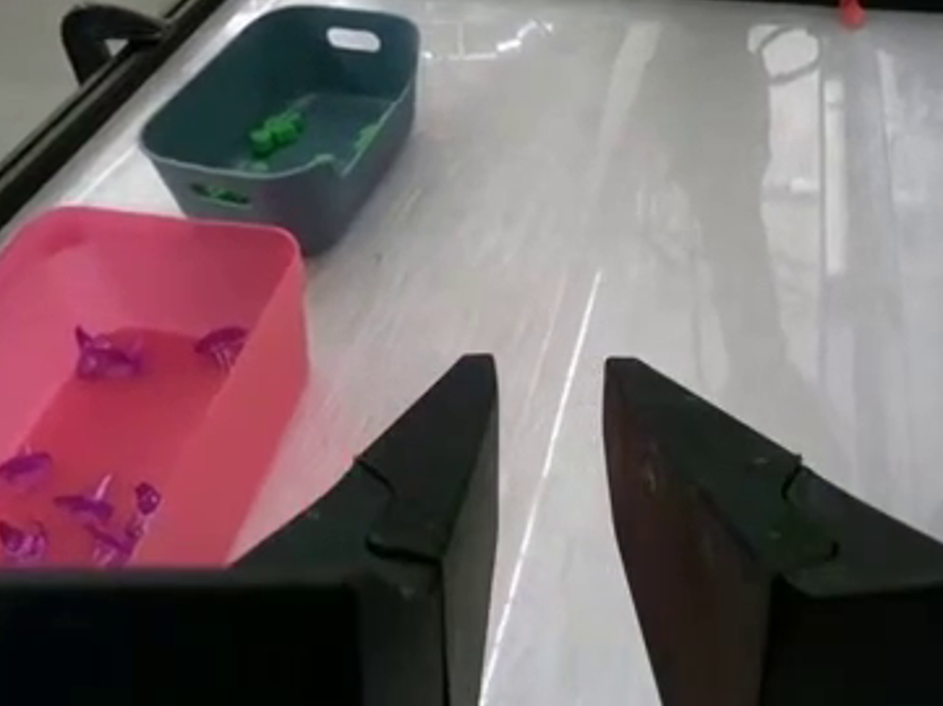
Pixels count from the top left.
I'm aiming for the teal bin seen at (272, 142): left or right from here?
left
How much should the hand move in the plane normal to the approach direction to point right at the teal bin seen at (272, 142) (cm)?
In gripper coordinates, pointing the fingers straight at the teal bin seen at (272, 142) calls for a shift of 12.6 cm left and 5.4 cm down.
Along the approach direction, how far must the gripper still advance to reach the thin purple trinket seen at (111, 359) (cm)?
Approx. 23.7 cm.
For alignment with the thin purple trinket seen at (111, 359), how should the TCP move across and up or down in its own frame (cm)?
Move the gripper 17.2 cm left and 11.9 cm down.
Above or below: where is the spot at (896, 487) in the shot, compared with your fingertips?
The spot at (896, 487) appears below the fingertips in the shot.
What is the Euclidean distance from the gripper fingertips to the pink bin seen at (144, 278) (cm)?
I estimate 30.4 cm.
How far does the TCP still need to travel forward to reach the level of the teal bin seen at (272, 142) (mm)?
Approximately 376 mm.
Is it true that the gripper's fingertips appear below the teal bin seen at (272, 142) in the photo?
Yes.
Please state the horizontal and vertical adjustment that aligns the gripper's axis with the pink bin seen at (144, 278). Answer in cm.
To line the gripper up with the pink bin seen at (144, 278) in its own frame, it should move 15.6 cm left and 8.5 cm down.
